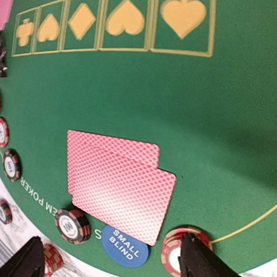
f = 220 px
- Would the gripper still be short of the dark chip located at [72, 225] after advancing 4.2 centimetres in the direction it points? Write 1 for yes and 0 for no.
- 1
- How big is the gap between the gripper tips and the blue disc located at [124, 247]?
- 9.2 centimetres
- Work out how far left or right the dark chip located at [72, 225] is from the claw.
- Left: 3.7 centimetres
